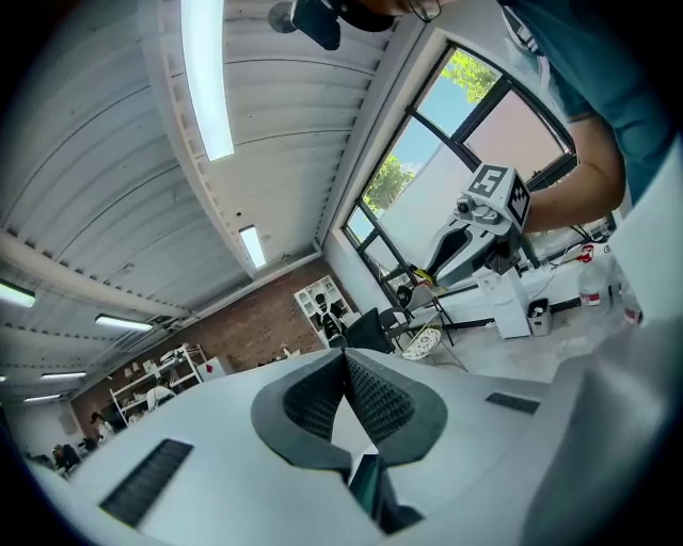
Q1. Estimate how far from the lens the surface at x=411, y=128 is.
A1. That's 2.11m.

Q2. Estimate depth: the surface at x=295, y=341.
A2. It's 4.92m away.

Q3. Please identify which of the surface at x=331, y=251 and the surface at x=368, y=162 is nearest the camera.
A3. Going with the surface at x=368, y=162.

